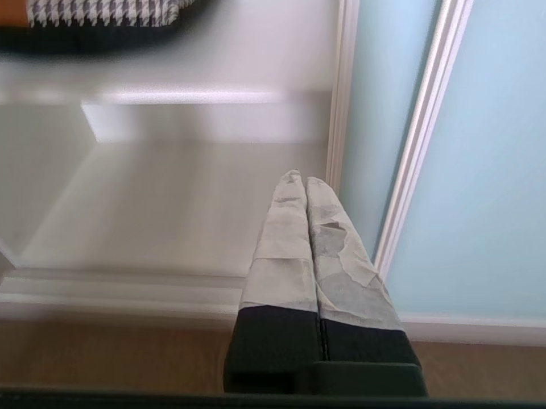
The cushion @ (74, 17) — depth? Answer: approximately 51 cm
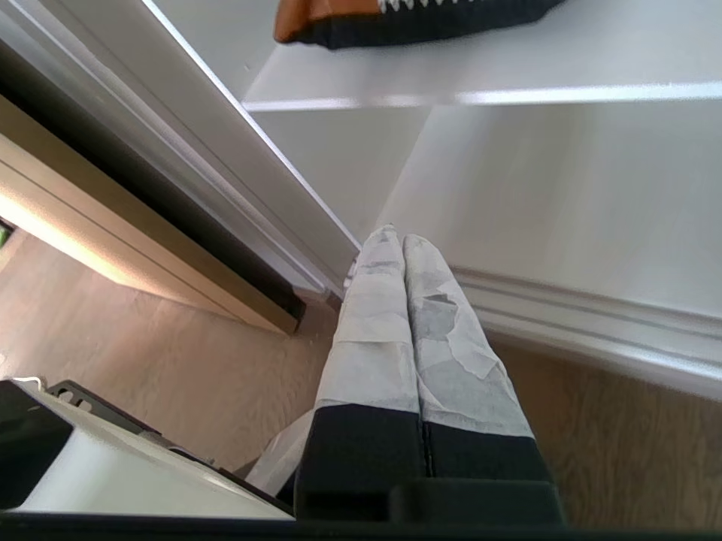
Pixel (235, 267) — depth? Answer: approximately 111 cm
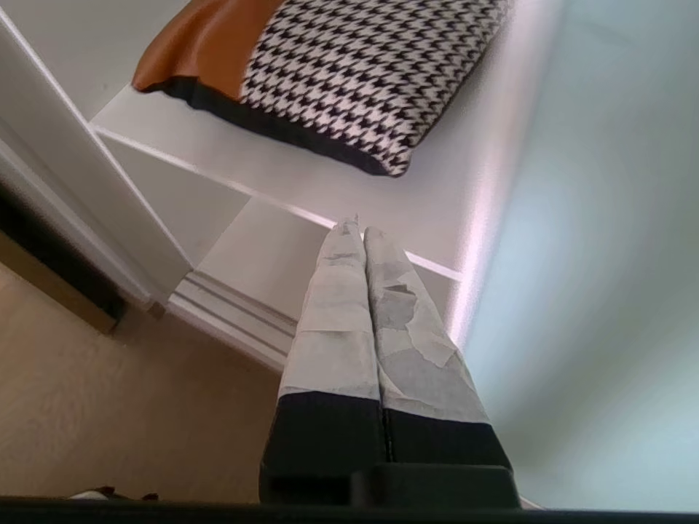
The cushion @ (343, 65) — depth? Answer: approximately 50 cm
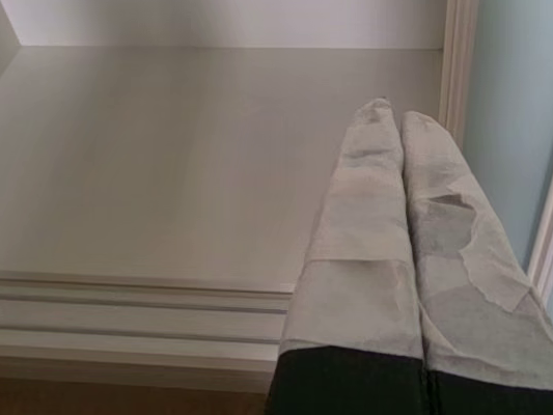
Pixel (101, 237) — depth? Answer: approximately 92 cm
